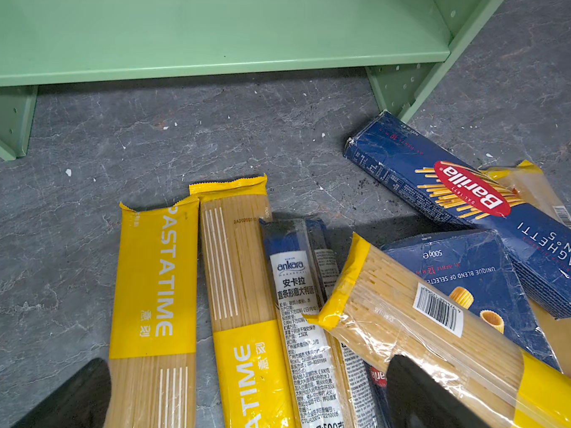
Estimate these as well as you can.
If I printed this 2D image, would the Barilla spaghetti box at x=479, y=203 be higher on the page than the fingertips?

yes

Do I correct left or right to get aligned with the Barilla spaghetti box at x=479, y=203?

right

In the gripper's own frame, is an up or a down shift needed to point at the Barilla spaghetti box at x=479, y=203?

down

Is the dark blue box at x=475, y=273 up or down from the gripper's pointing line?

down

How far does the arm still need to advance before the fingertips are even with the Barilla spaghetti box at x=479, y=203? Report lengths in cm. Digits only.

21.0

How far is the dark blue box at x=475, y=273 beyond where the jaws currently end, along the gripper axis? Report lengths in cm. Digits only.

15.1

